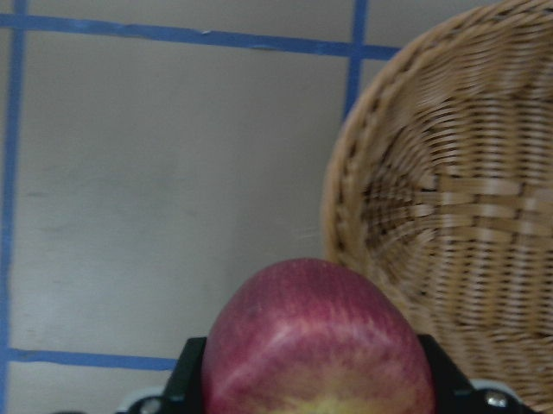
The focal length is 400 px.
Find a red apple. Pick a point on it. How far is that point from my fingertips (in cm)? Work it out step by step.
Where the fingertips would meet: at (307, 351), depth ≈ 16.0 cm
Red apple: at (308, 340), depth ≈ 12.4 cm
Forward = object depth - fingertip depth = 12.4 - 16.0 = -3.6 cm
Right of the fingertips ≈ -0.3 cm
Down from the fingertips ≈ -1.7 cm
Total distance = √(forward² + right² + down²) = √((-3.6)² + (-0.3)² + (-1.7)²) = 4.0 cm
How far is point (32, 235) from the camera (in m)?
0.288
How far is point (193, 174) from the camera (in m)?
0.289
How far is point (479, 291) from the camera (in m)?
0.291
